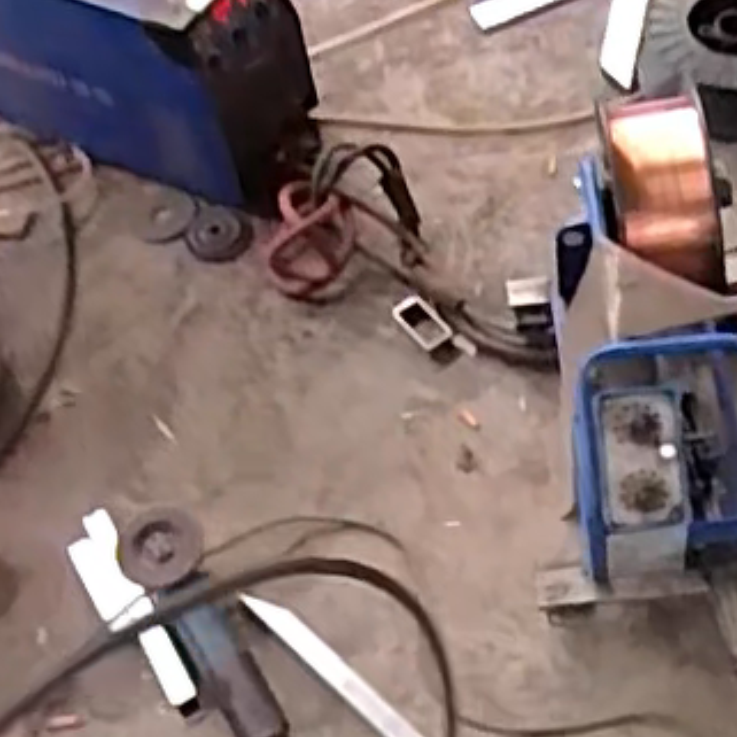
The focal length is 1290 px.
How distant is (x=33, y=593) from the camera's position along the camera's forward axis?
1516 mm

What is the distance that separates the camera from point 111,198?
179.8 centimetres

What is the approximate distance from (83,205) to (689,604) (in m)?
0.955

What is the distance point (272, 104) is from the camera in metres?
1.565

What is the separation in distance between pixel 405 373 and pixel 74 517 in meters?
0.419

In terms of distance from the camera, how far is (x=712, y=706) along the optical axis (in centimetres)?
133.6

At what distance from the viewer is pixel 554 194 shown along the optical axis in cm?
168.8

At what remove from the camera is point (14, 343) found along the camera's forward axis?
5.504 feet

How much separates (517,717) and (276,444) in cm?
43.9

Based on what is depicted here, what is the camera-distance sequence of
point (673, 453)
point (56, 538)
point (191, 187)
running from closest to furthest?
point (673, 453), point (56, 538), point (191, 187)

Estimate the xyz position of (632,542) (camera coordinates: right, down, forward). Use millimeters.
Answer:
(256, 169, 1240)

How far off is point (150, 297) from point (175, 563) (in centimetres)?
41.9

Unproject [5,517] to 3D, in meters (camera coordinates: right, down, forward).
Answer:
(-0.418, 0.173, 1.557)

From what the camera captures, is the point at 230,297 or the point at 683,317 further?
the point at 230,297

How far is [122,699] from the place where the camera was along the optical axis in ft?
4.605

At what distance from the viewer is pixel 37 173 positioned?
1.821 meters

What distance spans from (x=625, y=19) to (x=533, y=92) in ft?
0.583

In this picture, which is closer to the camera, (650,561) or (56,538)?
(650,561)

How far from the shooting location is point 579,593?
4.313 ft

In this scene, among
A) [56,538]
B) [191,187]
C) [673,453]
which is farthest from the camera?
[191,187]

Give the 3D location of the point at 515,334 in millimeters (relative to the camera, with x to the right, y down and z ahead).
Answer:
(178, -42, 1555)

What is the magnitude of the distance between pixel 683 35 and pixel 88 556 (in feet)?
3.314

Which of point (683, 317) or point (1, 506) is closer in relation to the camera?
point (683, 317)
